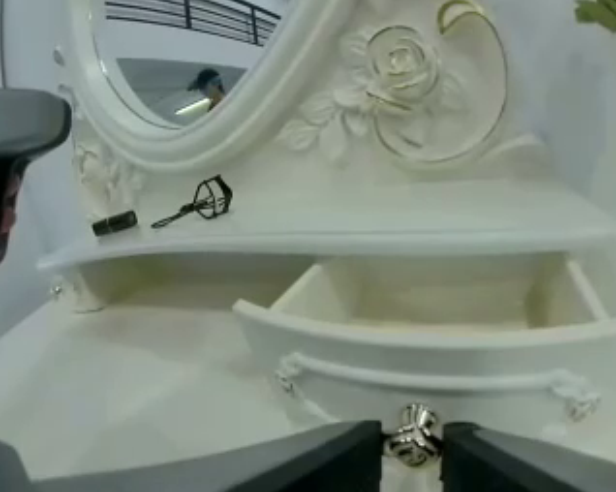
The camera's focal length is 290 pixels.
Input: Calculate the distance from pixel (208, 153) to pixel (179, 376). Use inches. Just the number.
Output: 8.9
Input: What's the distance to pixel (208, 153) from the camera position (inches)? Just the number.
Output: 13.2
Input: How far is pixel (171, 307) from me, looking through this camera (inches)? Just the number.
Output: 14.2
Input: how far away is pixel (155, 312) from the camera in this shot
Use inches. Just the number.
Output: 14.4
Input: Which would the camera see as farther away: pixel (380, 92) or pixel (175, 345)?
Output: pixel (175, 345)
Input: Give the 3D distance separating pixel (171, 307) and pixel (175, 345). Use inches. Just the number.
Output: 2.9
